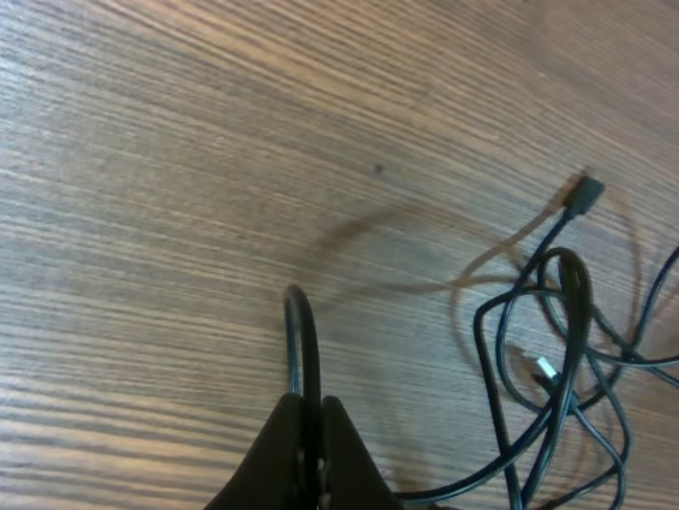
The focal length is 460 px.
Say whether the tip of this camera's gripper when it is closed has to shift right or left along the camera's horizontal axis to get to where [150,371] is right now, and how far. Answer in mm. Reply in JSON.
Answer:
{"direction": "left", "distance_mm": 61}

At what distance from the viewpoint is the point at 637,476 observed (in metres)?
0.268

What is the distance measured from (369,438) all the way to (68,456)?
11.6cm

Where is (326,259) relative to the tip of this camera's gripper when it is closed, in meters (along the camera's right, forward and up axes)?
(0.001, 0.081, 0.032)

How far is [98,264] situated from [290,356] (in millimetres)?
76

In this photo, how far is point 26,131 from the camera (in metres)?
0.133

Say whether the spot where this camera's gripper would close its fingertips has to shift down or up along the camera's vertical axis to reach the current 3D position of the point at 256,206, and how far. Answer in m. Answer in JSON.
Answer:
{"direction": "up", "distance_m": 0.051}

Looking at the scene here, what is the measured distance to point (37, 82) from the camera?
13.2 cm

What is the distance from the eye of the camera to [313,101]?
16.3cm

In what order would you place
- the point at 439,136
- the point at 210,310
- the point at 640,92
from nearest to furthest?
the point at 210,310 < the point at 439,136 < the point at 640,92

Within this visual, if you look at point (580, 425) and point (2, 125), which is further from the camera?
point (580, 425)

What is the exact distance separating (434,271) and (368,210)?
41mm

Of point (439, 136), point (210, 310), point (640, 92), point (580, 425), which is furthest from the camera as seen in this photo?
point (580, 425)

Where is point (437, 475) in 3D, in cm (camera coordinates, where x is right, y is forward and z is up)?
(4.6, 21.5, -10.2)

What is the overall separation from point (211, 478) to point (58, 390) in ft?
0.217

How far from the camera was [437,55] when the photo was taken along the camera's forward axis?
17.8 centimetres

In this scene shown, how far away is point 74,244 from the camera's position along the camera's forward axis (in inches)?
5.62

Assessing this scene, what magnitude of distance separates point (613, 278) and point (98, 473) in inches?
9.55

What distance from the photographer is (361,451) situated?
0.229 feet

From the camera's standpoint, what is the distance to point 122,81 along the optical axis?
140 millimetres

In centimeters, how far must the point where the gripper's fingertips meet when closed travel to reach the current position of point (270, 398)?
8.8

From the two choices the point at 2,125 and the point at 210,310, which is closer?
the point at 2,125

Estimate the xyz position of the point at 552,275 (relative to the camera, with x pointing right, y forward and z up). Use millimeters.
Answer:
(99, 218, -10)

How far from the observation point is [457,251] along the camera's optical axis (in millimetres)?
197

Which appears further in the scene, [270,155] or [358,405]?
[358,405]

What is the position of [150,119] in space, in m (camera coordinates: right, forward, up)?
(-0.061, 0.145, 0.044)
